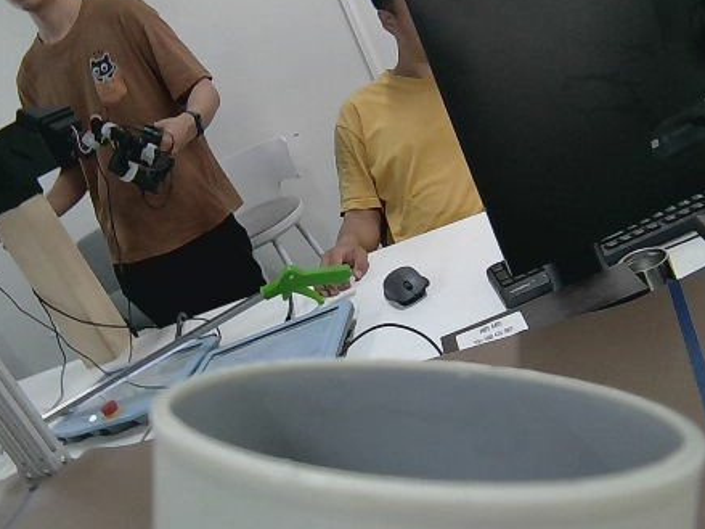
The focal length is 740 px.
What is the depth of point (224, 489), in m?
0.101
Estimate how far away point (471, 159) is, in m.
0.732
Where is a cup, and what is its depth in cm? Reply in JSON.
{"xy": [368, 521], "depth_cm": 9.3}
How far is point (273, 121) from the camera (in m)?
2.725
